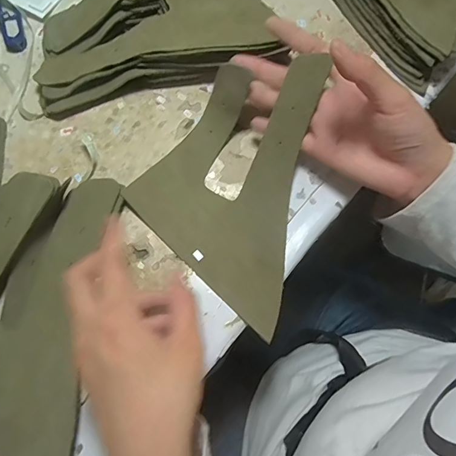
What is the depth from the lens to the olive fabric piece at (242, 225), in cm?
32.6
